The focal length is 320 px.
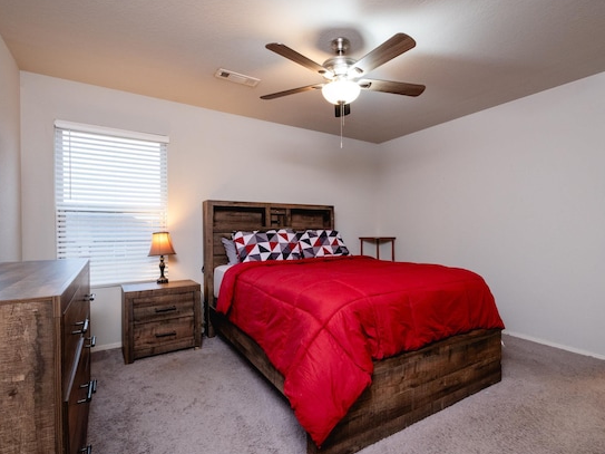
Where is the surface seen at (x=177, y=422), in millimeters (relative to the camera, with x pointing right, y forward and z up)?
(-709, 1894, -1118)

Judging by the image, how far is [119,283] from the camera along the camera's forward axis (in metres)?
3.11

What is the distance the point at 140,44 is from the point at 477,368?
10.5 ft

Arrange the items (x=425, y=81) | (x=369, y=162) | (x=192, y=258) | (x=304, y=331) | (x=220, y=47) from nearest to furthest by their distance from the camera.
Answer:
(x=304, y=331)
(x=220, y=47)
(x=425, y=81)
(x=192, y=258)
(x=369, y=162)

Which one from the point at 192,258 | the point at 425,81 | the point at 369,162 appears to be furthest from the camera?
the point at 369,162

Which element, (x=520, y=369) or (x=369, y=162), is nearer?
(x=520, y=369)

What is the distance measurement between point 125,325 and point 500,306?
3592 mm

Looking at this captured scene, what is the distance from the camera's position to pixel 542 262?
9.66 ft

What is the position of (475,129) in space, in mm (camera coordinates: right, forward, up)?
(1938, 3492, 1084)

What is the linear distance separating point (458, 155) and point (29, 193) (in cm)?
421

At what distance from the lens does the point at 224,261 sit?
352 centimetres

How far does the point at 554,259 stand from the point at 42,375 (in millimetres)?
3604

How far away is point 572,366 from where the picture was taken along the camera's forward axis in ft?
7.94

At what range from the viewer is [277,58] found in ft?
7.93

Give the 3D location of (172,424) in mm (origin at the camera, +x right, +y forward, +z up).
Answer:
(-733, 1875, -1119)

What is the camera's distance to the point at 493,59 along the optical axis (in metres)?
2.38

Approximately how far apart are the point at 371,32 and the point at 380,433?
7.85ft

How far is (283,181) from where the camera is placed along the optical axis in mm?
4060

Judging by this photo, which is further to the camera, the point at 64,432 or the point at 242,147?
the point at 242,147

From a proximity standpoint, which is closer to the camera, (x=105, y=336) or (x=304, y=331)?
(x=304, y=331)

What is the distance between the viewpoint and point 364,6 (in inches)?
72.9

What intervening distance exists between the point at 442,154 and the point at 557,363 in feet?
7.99

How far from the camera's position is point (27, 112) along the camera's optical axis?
110 inches
